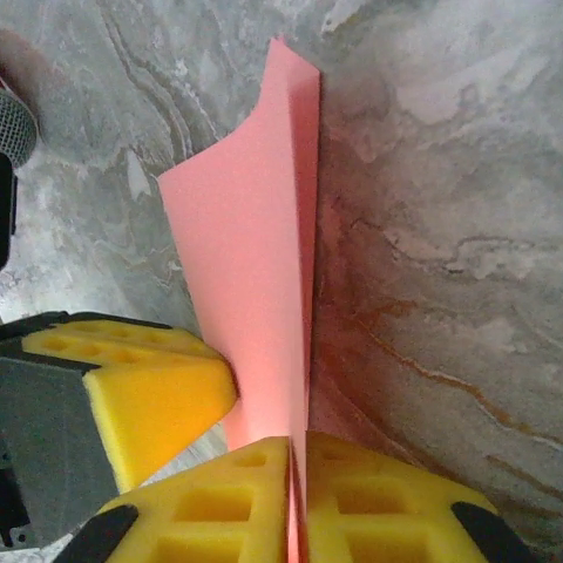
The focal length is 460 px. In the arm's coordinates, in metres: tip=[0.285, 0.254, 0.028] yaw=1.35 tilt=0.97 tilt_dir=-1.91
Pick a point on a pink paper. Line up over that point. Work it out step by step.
Pink paper: pixel (239, 202)
Going straight down, the gripper lands at: (341, 432)
Offset right in the image ~ -0.031 m
Offset up in the image ~ 0.047 m
Image right, in the arm's axes = (cos(yaw), sin(yaw)) = (cos(1.35), sin(1.35)) = (0.219, 0.976)
Image up, in the arm's axes = (-sin(yaw), cos(yaw)) = (-0.976, 0.219)
Move = offset right * image right + offset up * image up = -0.031 * (0.219, 0.976) + 0.047 * (-0.976, 0.219) = (-0.053, -0.020) m
New position = tip + move = (0.285, 0.254) + (-0.053, -0.020) = (0.232, 0.234) m
Distance to move = sqrt((-0.053)**2 + (-0.020)**2) = 0.057 m
Lined up to begin with (within 0.02 m)? 0.057 >= 0.02, so no
